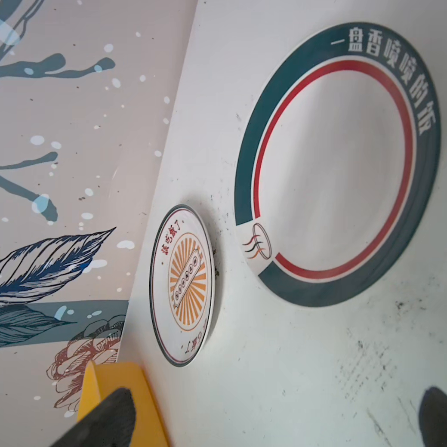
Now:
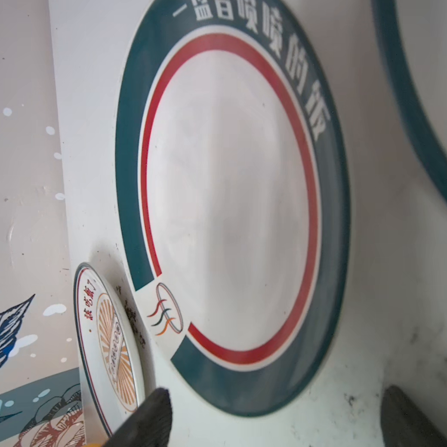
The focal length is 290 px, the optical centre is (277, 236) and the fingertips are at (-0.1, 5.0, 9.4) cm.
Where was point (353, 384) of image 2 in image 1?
[404, 294]
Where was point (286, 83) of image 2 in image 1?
[406, 100]
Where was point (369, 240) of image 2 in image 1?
[438, 201]
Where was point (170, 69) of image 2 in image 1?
[315, 74]
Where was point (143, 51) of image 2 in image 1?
[297, 59]
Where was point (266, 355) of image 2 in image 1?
[342, 271]
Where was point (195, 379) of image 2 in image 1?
[276, 288]
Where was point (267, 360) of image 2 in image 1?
[342, 275]
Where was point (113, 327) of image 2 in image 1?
[189, 260]
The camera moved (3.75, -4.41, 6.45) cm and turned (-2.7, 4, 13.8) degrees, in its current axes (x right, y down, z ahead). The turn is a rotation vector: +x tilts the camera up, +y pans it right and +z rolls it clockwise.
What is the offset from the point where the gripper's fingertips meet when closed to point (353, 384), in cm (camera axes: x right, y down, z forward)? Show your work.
Same point in image 1: (404, 294)
Lens distortion: small
With the camera's turn undone = (404, 294) rotated by (2.7, -4, -13.8) degrees = (388, 250)
Parallax in y = 250 − 384 = -134 px
Pixels from centre = 250 − 236 = 14 px
Depth = (focal length × move down − pixels from centre × move ahead) ÷ parallax = (290 × (-4.41) − 14 × 6.45) ÷ (-134) = (-1278.9 − 90.3) ÷ (-134) = -1369.2 ÷ (-134) = 10.2 cm
Right of the camera ≈ 2.7 cm
Down from the camera ≈ 4.9 cm
Offset = (right, down, depth) − fingertips = (2.7, 4.9, 10.2) − (-0.1, 5.0, 9.4) = (2.8, -0.1, 0.8) cm
Is that point where the fingertips would close? maybe
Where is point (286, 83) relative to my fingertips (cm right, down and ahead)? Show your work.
Same point in image 1: (406, 100)
Lens distortion: small, but non-square pixels can throw off triangulation
Depth by eye ≈ 9.9 cm
Right of the camera ≈ 0.3 cm
Down from the camera ≈ -4.9 cm
Offset = (right, down, depth) − fingertips = (0.3, -4.9, 9.9) − (-0.1, 5.0, 9.4) = (0.4, -9.9, 0.5) cm
Is that point where the fingertips would close? no
